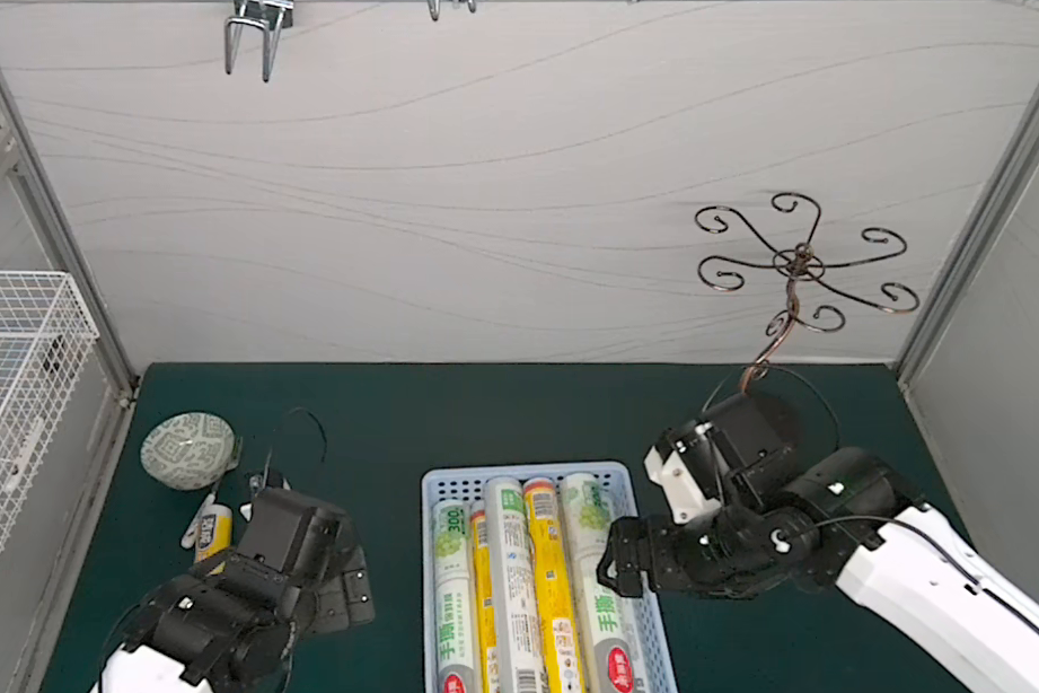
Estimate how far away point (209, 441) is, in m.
1.117
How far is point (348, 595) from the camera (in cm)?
72.0
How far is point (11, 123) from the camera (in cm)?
93.4
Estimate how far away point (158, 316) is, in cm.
117.0
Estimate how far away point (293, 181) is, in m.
1.026
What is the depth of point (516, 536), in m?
0.958
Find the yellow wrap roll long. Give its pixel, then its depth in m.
(487, 645), 0.907 m
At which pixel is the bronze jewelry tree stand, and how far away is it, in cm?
(798, 262), 90.4 cm
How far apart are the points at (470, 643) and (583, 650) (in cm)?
12.5
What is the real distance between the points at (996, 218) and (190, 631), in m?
1.065
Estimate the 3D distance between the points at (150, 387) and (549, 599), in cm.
71.4
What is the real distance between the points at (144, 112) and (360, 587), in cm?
62.1
